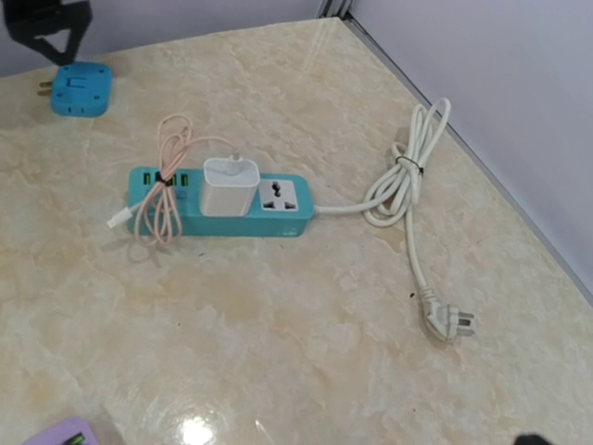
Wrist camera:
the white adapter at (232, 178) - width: 4.2 cm
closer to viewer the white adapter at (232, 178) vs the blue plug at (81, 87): the white adapter
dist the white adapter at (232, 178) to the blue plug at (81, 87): 20.6 cm
